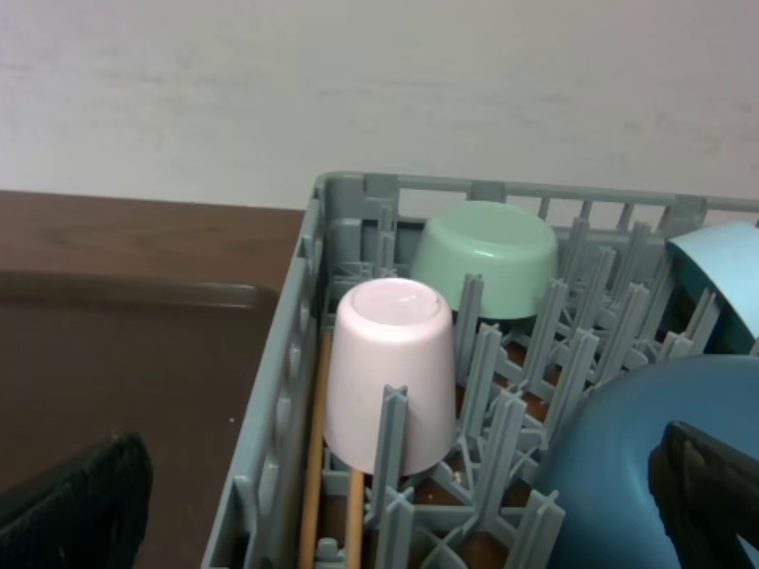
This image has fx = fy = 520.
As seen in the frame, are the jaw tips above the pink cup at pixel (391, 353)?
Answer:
no
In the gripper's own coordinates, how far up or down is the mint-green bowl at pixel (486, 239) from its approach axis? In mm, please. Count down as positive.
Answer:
51
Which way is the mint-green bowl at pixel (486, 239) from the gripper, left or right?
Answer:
right
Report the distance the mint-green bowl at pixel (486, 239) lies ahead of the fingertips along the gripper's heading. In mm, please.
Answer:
269
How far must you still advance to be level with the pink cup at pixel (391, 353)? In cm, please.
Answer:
13.2
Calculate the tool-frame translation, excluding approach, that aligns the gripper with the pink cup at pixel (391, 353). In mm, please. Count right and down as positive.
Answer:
-1, 58
